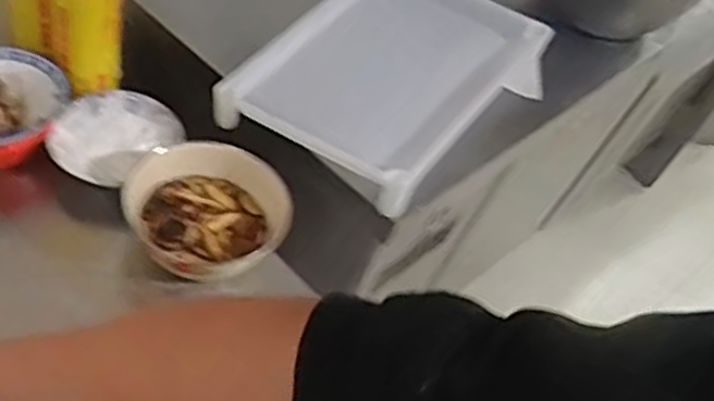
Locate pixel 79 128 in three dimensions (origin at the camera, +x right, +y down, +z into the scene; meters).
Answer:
(-0.384, -0.103, 0.967)

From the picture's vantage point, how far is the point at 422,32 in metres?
1.247

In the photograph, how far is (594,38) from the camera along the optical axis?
4.448 feet

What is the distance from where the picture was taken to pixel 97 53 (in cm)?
95.3

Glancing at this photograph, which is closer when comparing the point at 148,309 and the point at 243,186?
the point at 148,309

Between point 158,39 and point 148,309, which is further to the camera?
point 158,39

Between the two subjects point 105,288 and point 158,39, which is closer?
point 105,288

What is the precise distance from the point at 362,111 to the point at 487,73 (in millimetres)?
254

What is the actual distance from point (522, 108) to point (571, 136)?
18.9 cm

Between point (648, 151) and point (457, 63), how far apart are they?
1.433m

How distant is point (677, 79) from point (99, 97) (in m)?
0.982

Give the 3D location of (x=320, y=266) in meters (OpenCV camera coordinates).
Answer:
(-0.067, 0.114, 1.265)

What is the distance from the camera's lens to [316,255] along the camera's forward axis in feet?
4.117

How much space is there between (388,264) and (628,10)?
540mm

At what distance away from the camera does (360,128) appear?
1449 mm

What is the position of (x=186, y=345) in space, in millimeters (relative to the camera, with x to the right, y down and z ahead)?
(-86, 74, 358)

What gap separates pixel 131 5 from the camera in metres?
1.104

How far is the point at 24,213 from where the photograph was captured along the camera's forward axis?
960 mm

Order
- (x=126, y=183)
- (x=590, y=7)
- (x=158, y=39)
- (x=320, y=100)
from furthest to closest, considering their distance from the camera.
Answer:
1. (x=320, y=100)
2. (x=590, y=7)
3. (x=158, y=39)
4. (x=126, y=183)

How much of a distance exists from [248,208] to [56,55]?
0.349m

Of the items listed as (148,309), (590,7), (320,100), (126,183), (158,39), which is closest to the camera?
(148,309)

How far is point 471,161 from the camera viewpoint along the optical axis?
1423mm

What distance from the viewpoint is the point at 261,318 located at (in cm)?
34.7
